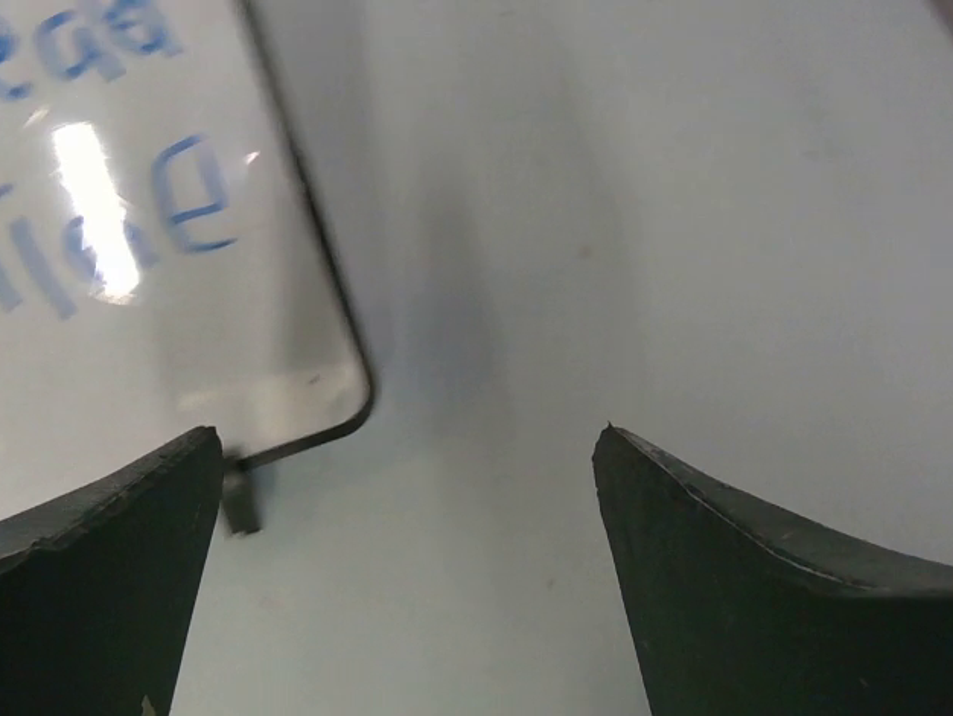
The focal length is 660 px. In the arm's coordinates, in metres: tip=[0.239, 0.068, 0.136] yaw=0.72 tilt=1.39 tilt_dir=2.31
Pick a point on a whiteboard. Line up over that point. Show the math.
Whiteboard: at (54, 293)
Going straight down, the gripper lands at: (444, 562)
Offset right in the image ≈ -0.128 m
Offset up in the image ≈ 0.074 m
Image right, in the arm's axes = (cos(yaw), sin(yaw)) = (cos(0.72), sin(0.72)) = (0.752, 0.659)
Image up, in the arm's axes = (-sin(yaw), cos(yaw)) = (-0.659, 0.752)
Move = offset right × image right + offset up × image up = -0.128 × (0.752, 0.659) + 0.074 × (-0.659, 0.752) = (-0.145, -0.029) m
Target = tip + move = (0.239, 0.068) + (-0.145, -0.029) = (0.094, 0.039) m
Distance to move = √((-0.145)² + (-0.029)²) = 0.148 m
Lined up before moving (within 0.02 m)? 0.148 ≥ 0.02, so no
